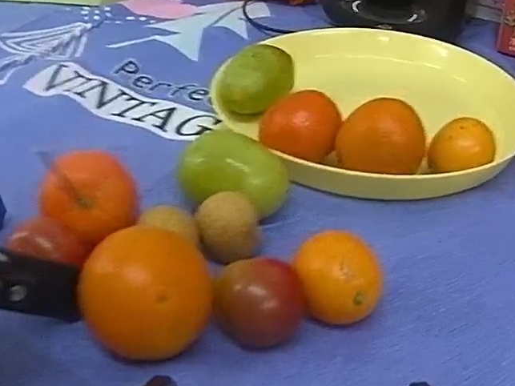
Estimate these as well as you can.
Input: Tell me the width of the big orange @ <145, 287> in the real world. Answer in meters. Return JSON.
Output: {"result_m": 0.042}
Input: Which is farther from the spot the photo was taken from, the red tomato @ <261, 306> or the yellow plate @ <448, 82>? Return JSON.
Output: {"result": "yellow plate"}
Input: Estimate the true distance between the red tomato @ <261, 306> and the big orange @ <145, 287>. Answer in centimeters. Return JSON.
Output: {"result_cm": 3.6}
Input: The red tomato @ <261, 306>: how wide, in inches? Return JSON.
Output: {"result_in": 1.1}
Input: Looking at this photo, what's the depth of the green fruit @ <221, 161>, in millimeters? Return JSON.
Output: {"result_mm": 241}
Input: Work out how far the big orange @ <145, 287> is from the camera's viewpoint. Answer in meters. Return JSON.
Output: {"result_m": 0.170}
